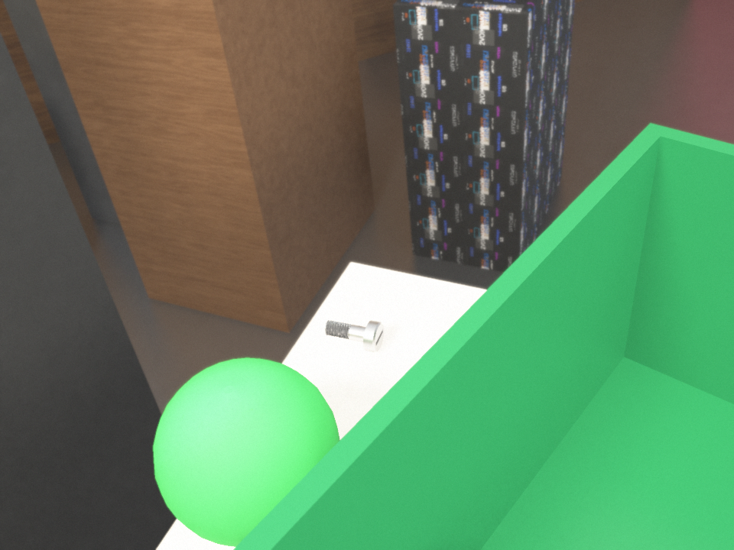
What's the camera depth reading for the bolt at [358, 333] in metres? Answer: 0.38 metres
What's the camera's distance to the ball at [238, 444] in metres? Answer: 0.27 metres
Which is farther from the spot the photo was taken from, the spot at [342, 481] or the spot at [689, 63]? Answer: the spot at [689, 63]
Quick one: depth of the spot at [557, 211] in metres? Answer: 1.97 metres
